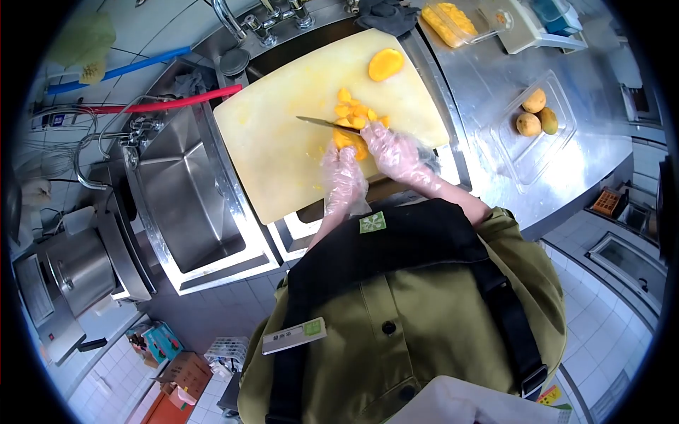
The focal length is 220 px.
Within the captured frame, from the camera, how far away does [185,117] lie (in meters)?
0.733

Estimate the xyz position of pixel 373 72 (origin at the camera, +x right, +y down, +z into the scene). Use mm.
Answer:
(65, -291, 382)

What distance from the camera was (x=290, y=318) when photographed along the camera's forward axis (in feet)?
0.704

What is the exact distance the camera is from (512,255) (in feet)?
0.706

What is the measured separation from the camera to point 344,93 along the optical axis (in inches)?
15.74

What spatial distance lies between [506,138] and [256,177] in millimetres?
602

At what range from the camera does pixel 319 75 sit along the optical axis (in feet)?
1.326

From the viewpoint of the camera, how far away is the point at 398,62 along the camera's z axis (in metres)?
0.374

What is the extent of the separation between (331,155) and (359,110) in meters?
0.140

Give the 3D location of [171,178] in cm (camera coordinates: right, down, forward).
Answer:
(-72.2, -14.7, 70.4)

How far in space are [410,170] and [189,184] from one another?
0.881 meters

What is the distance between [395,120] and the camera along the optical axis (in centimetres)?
41.7

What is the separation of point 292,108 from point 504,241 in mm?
464

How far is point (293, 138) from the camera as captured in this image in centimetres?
43.9

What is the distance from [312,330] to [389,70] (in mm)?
472

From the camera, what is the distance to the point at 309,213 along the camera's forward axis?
0.485m

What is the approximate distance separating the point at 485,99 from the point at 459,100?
75 mm

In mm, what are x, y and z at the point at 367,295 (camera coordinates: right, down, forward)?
(24, 81, 204)
